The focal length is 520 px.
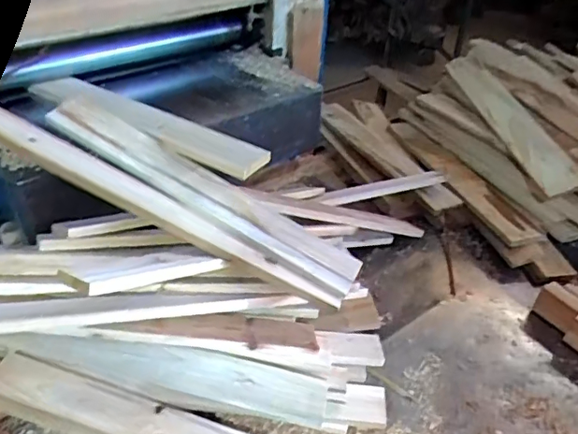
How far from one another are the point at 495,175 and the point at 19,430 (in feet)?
3.086

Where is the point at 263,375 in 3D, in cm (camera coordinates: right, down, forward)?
(-3.3, 20.2, 66.6)

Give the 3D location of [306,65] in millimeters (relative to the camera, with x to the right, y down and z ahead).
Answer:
(38, -335, 1162)

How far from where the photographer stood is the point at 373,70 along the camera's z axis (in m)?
2.363

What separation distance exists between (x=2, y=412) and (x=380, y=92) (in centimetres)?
222.8

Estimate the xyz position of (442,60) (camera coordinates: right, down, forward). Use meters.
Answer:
(0.696, -0.709, 2.370)

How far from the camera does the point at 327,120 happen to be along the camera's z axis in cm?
126.3

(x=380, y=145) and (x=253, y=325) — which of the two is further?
(x=380, y=145)

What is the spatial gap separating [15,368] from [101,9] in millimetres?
547

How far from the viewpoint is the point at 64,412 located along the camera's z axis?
640 mm

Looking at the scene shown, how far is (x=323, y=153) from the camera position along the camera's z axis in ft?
3.930

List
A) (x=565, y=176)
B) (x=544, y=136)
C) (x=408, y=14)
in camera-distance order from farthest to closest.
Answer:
(x=408, y=14), (x=544, y=136), (x=565, y=176)

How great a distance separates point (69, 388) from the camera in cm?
66.3

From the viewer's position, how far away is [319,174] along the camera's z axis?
1.167m

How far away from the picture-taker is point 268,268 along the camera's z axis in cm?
67.9

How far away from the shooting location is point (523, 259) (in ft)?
2.992

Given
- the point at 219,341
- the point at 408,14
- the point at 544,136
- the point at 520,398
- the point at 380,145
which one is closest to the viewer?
the point at 219,341

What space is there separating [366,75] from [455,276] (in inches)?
62.70

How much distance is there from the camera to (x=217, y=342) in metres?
0.664

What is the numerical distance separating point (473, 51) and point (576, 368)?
805 mm

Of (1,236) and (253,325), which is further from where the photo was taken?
(1,236)

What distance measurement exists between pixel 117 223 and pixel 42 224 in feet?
0.324

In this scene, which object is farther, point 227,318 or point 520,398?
point 520,398
